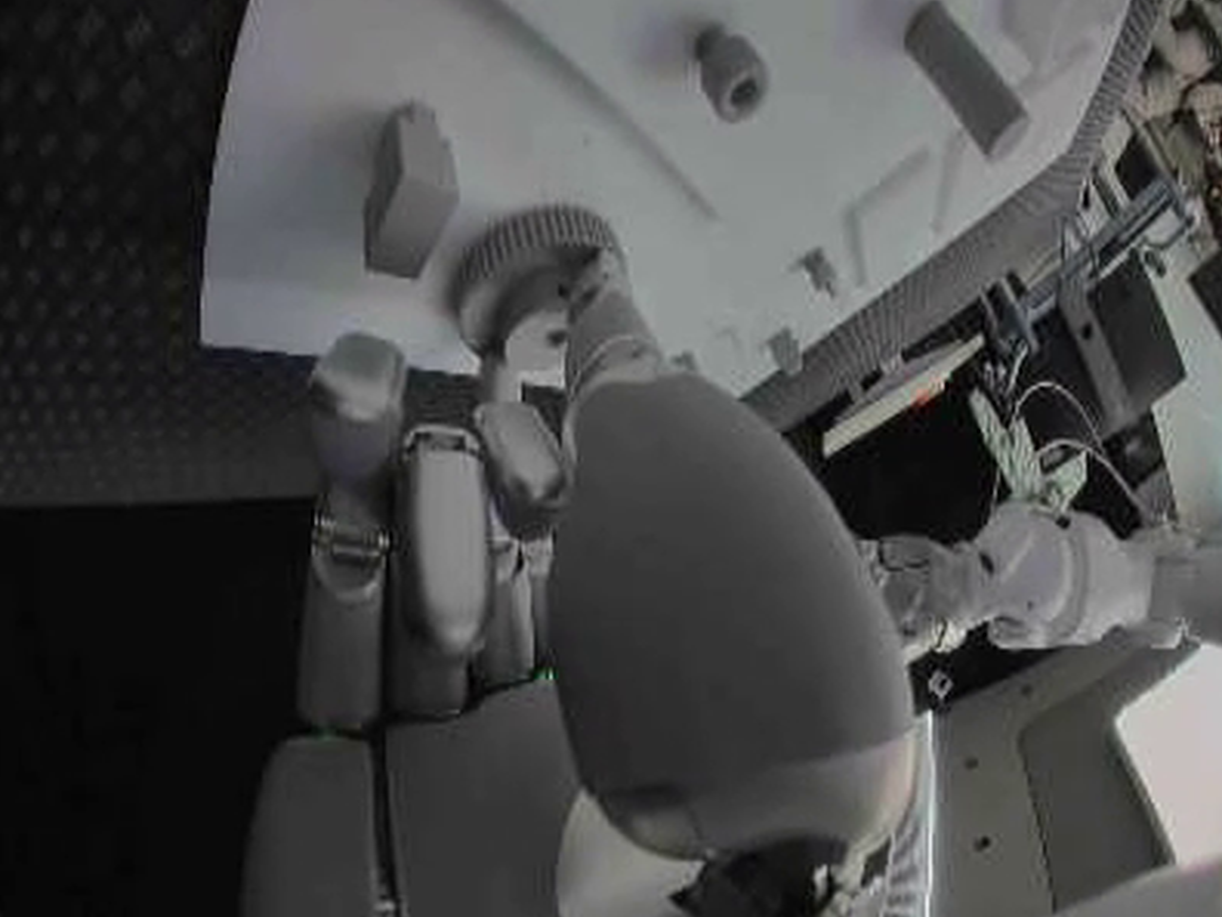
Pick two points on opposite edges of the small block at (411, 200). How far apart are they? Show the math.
Real span ~ 3.1 cm
Endpoints: (396, 277), (430, 108)
Span in the image = sqrt((430 - 396)**2 + (277 - 108)**2) = 172 px
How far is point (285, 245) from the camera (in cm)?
8.6
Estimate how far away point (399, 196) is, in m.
0.065
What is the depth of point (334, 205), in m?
0.085
